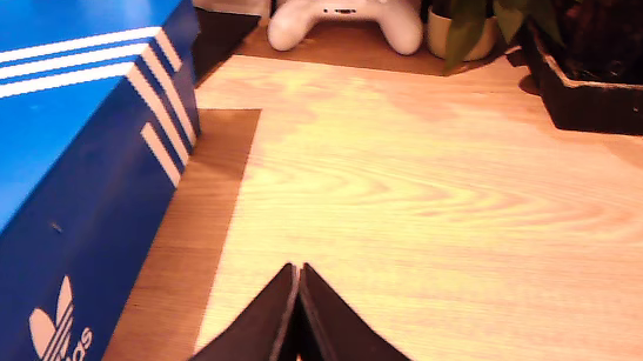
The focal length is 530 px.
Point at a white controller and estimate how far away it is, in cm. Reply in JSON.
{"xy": [317, 4], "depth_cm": 56.3}
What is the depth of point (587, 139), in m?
0.413
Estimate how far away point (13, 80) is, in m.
0.266
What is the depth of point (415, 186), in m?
0.371
